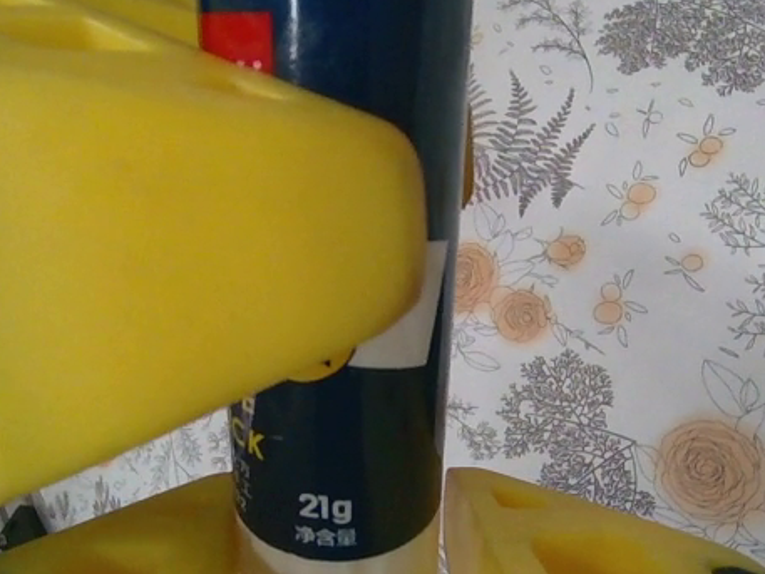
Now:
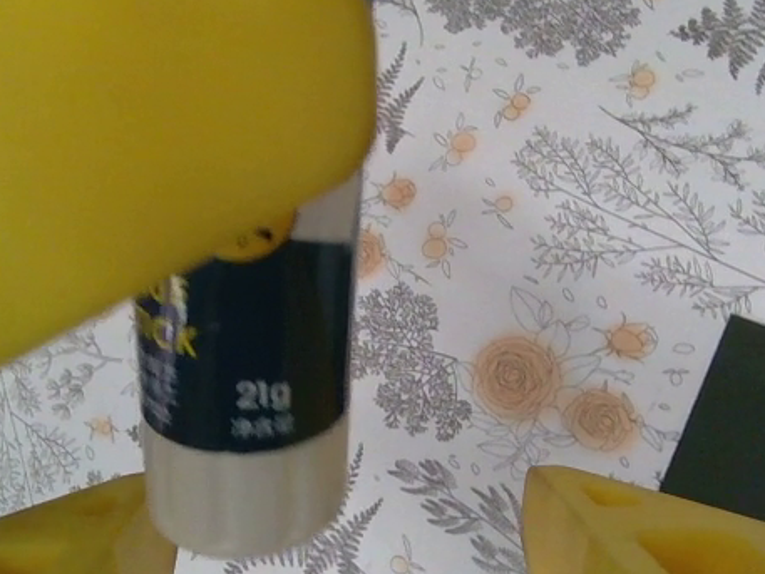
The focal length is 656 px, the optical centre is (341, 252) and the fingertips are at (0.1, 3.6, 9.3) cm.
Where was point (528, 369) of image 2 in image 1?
[727, 460]
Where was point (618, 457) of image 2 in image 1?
out of view
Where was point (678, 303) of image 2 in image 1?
out of view
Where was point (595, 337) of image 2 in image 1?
out of view
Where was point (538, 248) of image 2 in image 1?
[737, 315]
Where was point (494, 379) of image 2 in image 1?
[683, 469]
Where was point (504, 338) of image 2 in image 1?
[695, 421]
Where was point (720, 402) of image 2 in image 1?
out of view
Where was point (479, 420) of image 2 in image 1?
[665, 518]
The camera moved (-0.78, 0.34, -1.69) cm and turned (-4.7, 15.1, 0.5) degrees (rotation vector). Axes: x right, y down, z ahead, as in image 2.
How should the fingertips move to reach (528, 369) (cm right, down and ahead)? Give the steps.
In image 1: (727, 460)
Lens distortion: small, but there's too little parallax to triangulate reliably
Depth by eye ≈ 31.2 cm
Right of the camera = (x − centre x) × depth / focal length = (528 − 341) × 31.2 / 656 = 8.9 cm
Down from the camera = (y − centre y) × depth / focal length = (369 − 252) × 31.2 / 656 = 5.6 cm
From the fingertips = (right, down, depth) − fingertips = (8.9, 5.6, 31.2) − (0.1, 3.6, 9.3) = (8.8, 2.0, 21.9) cm
If I closed now, would that point be between the fingertips? no
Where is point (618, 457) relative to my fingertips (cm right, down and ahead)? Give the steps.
In image 1: out of view, so can't triangulate
Depth by eye ≈ 28.7 cm
Right of the camera ≈ 12.2 cm
Down from the camera ≈ 9.1 cm
From the fingertips = (right, down, depth) − fingertips = (12.2, 9.1, 28.7) − (0.1, 3.6, 9.3) = (12.1, 5.5, 19.4) cm
If I closed now, would that point be between the fingertips? no
